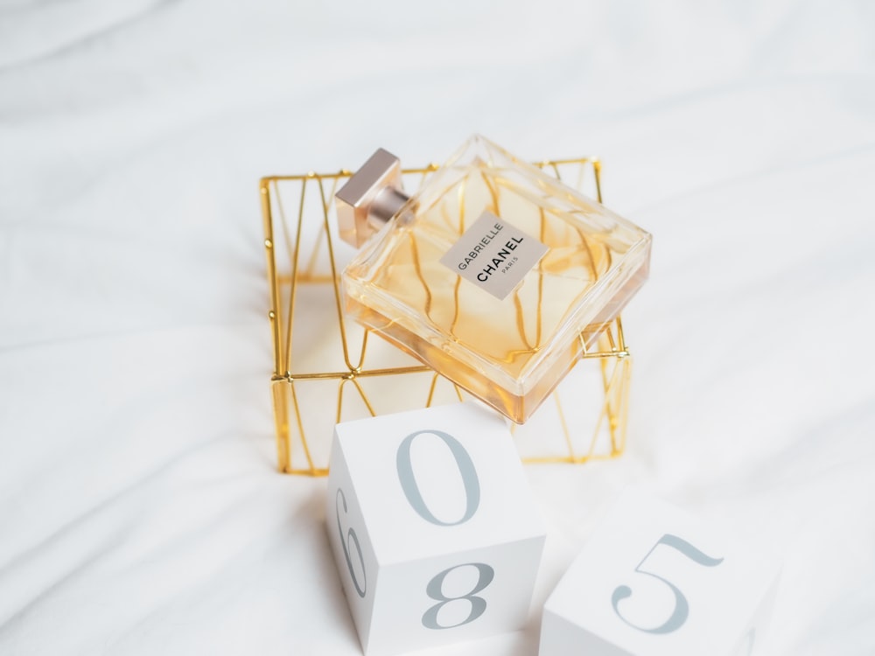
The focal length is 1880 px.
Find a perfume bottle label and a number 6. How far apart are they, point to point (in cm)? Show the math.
Perfume bottle label: at (493, 255), depth ≈ 55.3 cm
Number 6: at (346, 548), depth ≈ 55.1 cm
Gap in the image plane ≈ 9.6 cm
Depth gap = 55.3 - 55.1 = 0.2 cm
Distance = √(gap in the image plane² + depth gap²) = √(9.6² + 0.2²) = 9.6 cm
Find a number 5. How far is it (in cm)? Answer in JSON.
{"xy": [678, 595], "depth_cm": 51.9}
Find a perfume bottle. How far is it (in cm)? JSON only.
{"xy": [487, 269], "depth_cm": 55.0}
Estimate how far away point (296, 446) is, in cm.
59.6
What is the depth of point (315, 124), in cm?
67.5
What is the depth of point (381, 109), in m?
0.680
